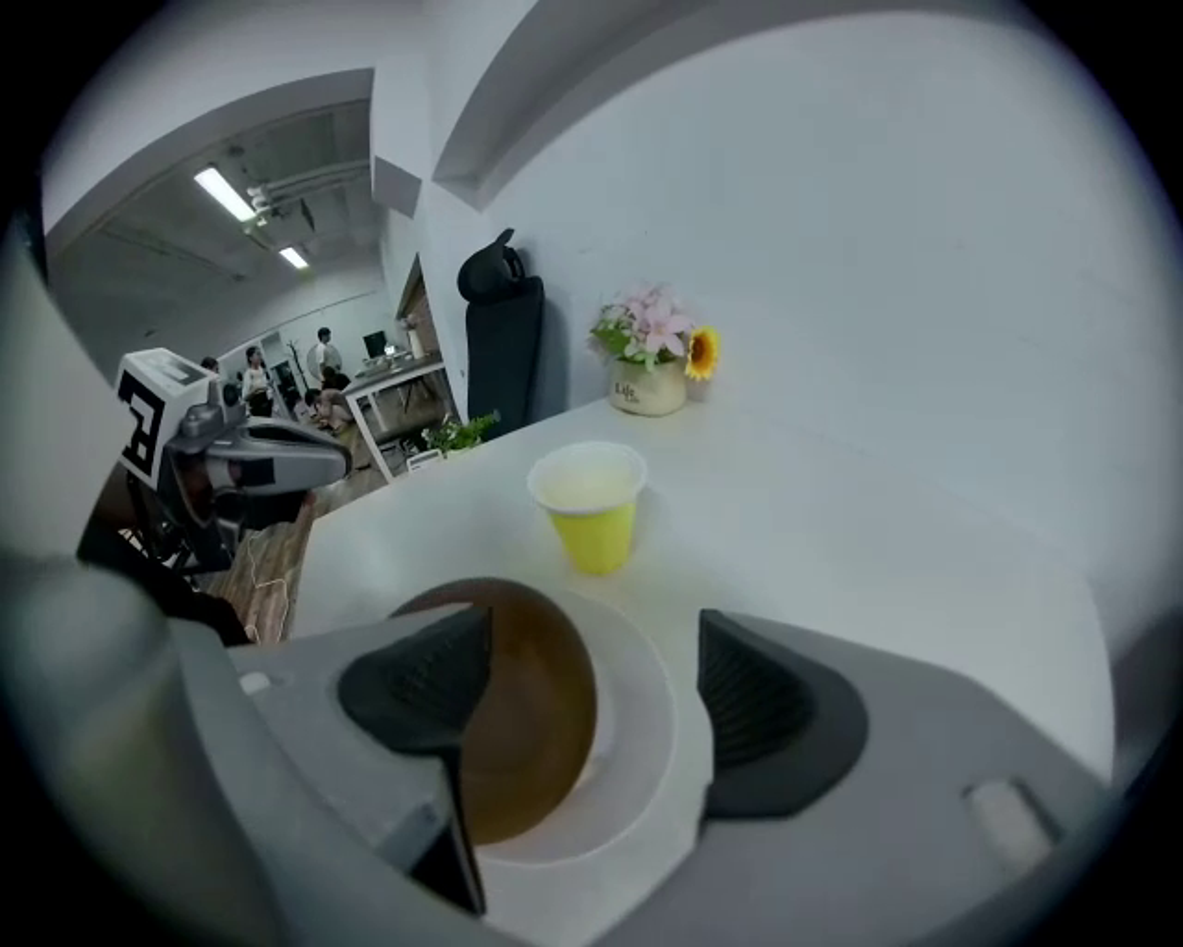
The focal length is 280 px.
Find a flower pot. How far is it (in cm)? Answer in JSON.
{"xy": [655, 393], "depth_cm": 40.0}
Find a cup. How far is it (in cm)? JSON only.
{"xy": [585, 485], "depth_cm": 19.3}
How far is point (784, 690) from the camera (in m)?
0.045
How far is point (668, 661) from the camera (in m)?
0.139
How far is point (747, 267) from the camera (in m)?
0.297
